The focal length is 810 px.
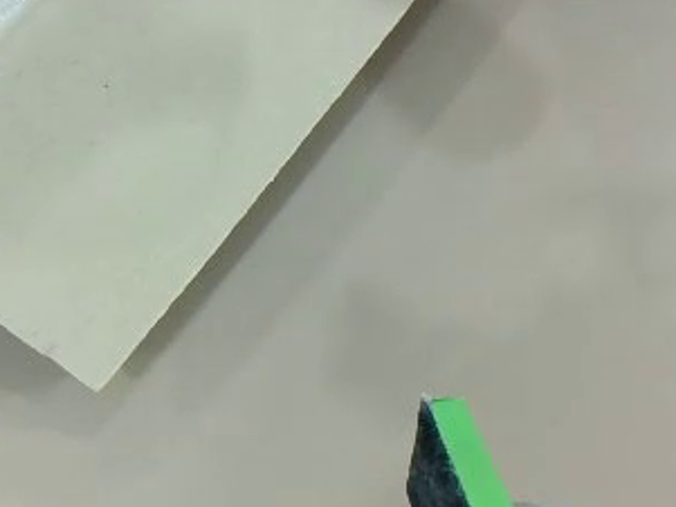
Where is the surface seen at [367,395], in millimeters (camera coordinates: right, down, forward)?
(15, 68, 386)

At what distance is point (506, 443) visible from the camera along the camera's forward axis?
0.393 metres

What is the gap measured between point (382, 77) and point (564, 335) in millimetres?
161

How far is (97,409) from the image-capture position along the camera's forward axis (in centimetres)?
36.6

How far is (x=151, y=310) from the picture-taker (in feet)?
1.119

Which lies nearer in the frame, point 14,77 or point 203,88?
point 14,77

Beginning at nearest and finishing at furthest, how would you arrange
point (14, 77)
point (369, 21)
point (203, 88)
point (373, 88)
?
point (14, 77) → point (203, 88) → point (369, 21) → point (373, 88)

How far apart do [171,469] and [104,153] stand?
5.97 inches

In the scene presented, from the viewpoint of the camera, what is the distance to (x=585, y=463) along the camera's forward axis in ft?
1.304

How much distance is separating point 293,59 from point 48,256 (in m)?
0.137

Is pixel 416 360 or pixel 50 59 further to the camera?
pixel 416 360

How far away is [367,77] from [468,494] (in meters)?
0.319

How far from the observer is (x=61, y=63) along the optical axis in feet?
0.983

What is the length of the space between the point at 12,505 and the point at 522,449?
24.9cm

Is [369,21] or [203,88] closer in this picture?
[203,88]

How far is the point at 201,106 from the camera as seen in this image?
1.099 feet

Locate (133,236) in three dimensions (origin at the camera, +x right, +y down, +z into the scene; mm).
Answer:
(-84, -7, 330)

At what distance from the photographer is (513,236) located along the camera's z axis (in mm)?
408

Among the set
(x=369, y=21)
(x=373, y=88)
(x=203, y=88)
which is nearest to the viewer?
(x=203, y=88)

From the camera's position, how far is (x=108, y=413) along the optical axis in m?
0.366

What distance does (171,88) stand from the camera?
326 mm

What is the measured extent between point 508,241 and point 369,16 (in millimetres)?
131

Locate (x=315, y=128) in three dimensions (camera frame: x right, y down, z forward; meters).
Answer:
(-0.011, -0.061, 0.400)
